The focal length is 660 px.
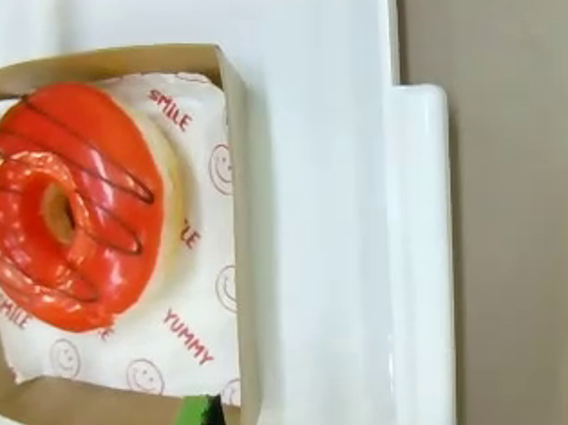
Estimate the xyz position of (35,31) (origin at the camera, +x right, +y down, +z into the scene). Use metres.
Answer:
(-0.113, -0.080, 0.272)

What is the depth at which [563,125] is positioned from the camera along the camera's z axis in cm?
19.1

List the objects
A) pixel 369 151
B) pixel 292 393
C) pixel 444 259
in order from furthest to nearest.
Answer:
1. pixel 292 393
2. pixel 369 151
3. pixel 444 259

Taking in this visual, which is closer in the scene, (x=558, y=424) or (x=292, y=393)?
(x=558, y=424)

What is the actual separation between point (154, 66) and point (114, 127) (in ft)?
0.083

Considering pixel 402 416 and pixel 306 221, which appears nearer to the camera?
pixel 402 416

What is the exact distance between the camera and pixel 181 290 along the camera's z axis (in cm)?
24.9

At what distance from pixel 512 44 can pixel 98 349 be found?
0.203m

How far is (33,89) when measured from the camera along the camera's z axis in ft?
0.808

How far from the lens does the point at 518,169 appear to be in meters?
0.199

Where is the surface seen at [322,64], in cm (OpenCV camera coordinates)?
(1.3, -5.0, 21.6)

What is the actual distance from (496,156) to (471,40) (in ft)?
0.126

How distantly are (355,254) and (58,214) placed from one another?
11.3cm

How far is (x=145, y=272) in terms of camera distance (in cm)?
22.2

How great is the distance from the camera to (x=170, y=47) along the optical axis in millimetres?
206

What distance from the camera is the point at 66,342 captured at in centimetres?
27.7

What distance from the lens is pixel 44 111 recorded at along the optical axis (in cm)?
22.4

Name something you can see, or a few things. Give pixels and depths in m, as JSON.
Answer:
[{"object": "cardboard holder", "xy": [104, 415], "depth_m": 0.255}, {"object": "white tray", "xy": [340, 122], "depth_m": 0.216}, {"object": "red donut", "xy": [67, 208], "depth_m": 0.242}]
